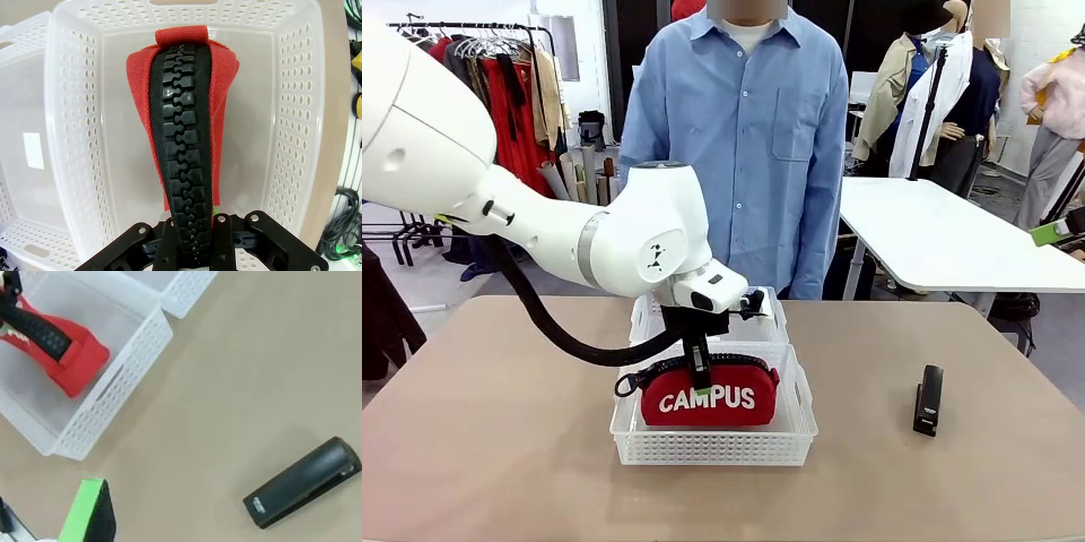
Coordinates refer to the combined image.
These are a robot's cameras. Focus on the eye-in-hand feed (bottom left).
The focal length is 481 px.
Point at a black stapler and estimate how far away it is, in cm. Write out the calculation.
Location: (302, 482)
Endpoints: (250, 514), (353, 450)
Span in pixels = √((353 − 250)² + (514 − 450)²) = 121 px
Actual span ≈ 11.5 cm
Depth = focal length × actual span ÷ span in pixels = 481 × 11.5 ÷ 121 = 45.7 cm
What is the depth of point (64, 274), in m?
0.687
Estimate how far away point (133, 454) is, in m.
0.536
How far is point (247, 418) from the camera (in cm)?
52.0
